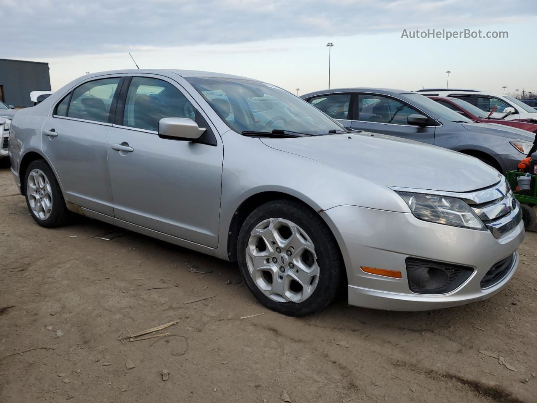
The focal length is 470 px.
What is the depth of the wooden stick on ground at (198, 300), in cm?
328.9
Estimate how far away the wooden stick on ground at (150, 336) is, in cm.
277.3
